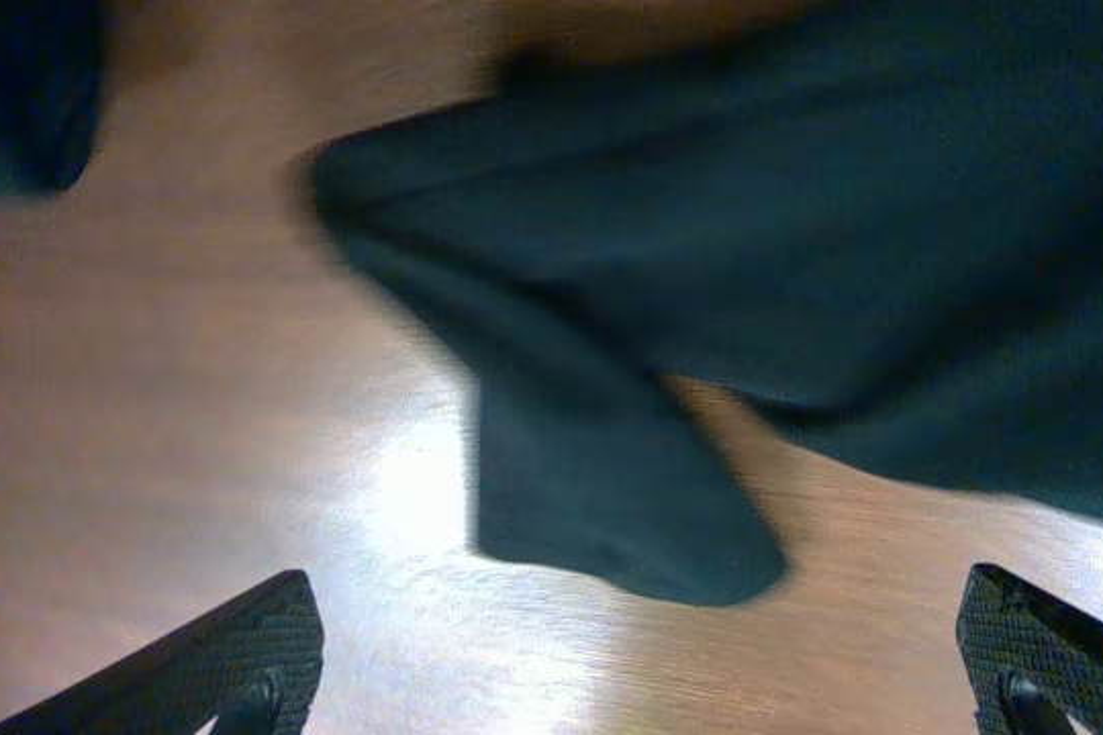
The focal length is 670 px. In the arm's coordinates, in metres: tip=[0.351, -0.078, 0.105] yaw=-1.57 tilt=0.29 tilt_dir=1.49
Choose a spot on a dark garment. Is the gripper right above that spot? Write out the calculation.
Dark garment: at (918, 215)
Spot straight below the gripper: (754, 330)
Error right in the picture ≈ 0.039 m
Error up in the picture ≈ 0.036 m
Picture right, in the arm's axes = (cos(yaw), sin(yaw)) = (cos(-1.57), sin(-1.57)) = (0.001, -1.000)
Picture up, in the arm's axes = (-sin(yaw), cos(yaw)) = (1.000, 0.001)
Move = error right × picture right + error up × picture up = 0.039 × (0.001, -1.000) + 0.036 × (1.000, 0.001) = (0.036, -0.039) m
New position = tip + move = (0.351, -0.078) + (0.036, -0.039) = (0.387, -0.117) m
Distance to move = √(0.036² + (-0.039)²) = 0.053 m
Lined up (within 0.02 m)? 0.053 ≥ 0.02, so no
